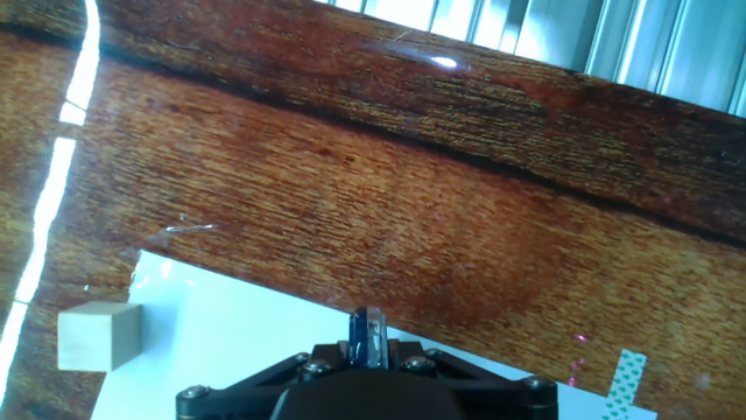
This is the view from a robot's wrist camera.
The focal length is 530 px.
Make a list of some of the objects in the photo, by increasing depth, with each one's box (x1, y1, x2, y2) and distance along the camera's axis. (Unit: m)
1. white cube block: [58, 302, 142, 372], 0.273 m
2. patterned washi tape strip: [601, 349, 647, 420], 0.282 m
3. white paper sheet: [92, 252, 605, 420], 0.300 m

